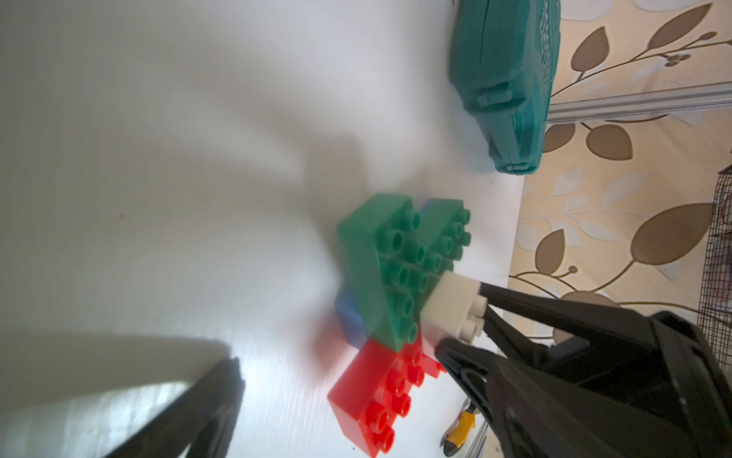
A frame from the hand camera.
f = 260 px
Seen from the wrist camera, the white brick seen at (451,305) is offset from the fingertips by 0.043 m to the right.
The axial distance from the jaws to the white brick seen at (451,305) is 0.037 m.
